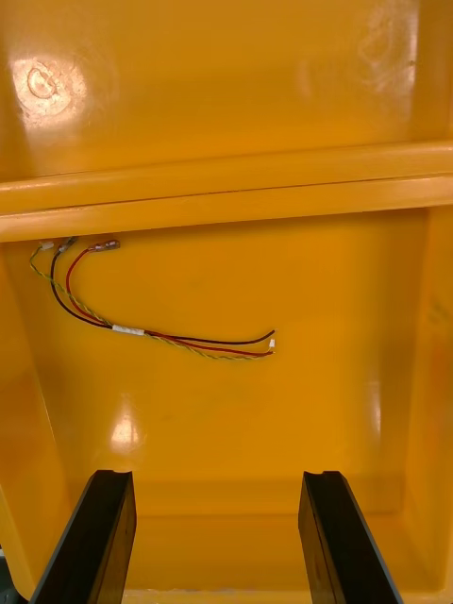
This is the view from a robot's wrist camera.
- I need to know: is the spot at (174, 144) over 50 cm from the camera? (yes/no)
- no
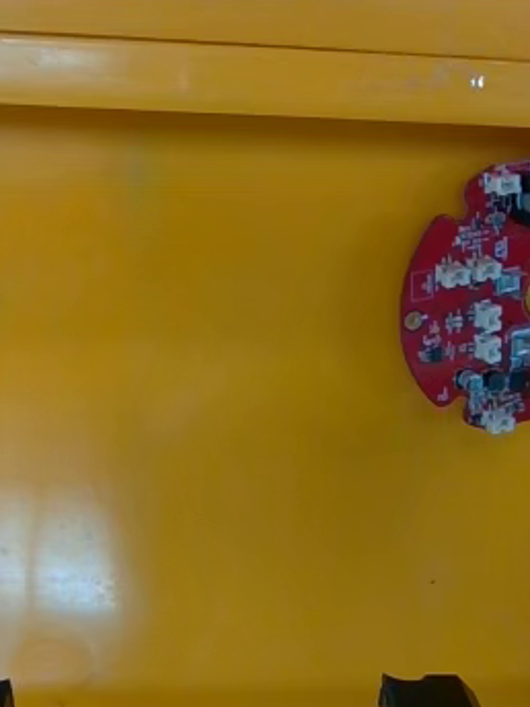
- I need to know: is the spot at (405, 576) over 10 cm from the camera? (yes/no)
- yes
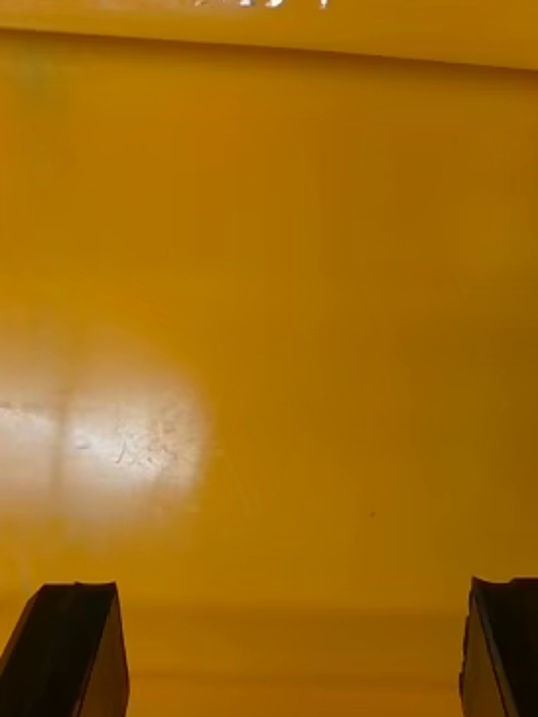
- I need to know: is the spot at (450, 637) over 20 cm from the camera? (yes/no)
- yes
